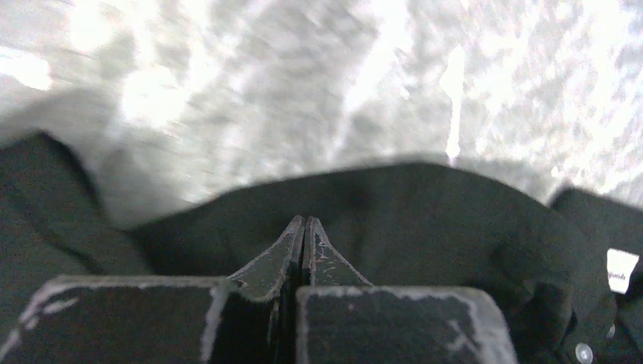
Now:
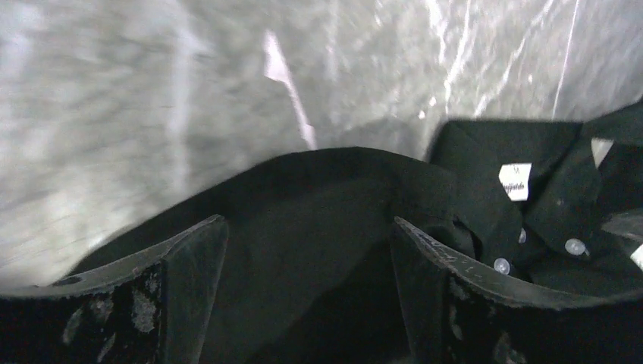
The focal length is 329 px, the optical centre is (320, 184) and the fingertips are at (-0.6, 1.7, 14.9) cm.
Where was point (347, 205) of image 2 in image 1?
[462, 233]
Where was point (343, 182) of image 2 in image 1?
[468, 209]
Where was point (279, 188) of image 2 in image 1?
[411, 192]
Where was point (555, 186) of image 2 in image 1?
out of view
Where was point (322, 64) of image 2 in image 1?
[490, 93]
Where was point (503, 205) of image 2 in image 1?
[603, 291]
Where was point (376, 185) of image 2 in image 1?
[496, 223]
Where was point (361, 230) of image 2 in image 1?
[463, 263]
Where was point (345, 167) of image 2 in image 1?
[474, 195]
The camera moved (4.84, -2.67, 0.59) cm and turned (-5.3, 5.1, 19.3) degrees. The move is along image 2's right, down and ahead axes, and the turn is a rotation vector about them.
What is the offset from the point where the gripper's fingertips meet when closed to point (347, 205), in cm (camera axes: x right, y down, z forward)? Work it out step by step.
Match in image 1: (462, 233)
Lens distortion: small
With the camera's turn undone = (462, 233) rotated by (5.3, -5.1, -19.3) degrees = (431, 159)
Disparity in x = 431 - 347 = 84 px
Pixels from centre = 431 - 320 = 111 px
Depth = (focal length * move right - pixels from centre * move ahead) / disparity = (329 * 4.84 - 111 * 0.59) / 84 = (1592.36 - 65.49) / 84 = 1526.87 / 84 = 18.2 cm
Right of the camera = (x - centre x) * depth / focal length = (347 - 320) * 18.2 / 329 = 1.5 cm
Down from the camera = (y - centre y) * depth / focal length = (205 - 184) * 18.2 / 329 = 1.2 cm
Offset = (right, down, depth) - fingertips = (1.5, 1.2, 18.2) - (-0.6, 1.7, 14.9) = (2.1, -0.5, 3.3) cm
Would the fingertips close on that exact spot? no
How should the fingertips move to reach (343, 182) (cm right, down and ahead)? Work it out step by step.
Match in image 1: (468, 209)
Lens distortion: small
With the camera's turn undone = (468, 209) rotated by (5.3, -5.1, -19.3) degrees = (430, 135)
Disparity in x = 430 - 343 = 87 px
Pixels from centre = 430 - 320 = 110 px
Depth = (focal length * move right - pixels from centre * move ahead) / disparity = (329 * 4.84 - 110 * 0.59) / 87 = (1592.36 - 64.9) / 87 = 1527.46 / 87 = 17.6 cm
Right of the camera = (x - centre x) * depth / focal length = (343 - 320) * 17.6 / 329 = 1.2 cm
Down from the camera = (y - centre y) * depth / focal length = (182 - 184) * 17.6 / 329 = -0.1 cm
Offset = (right, down, depth) - fingertips = (1.2, -0.1, 17.6) - (-0.6, 1.7, 14.9) = (1.8, -1.8, 2.7) cm
Would the fingertips close on that exact spot? no
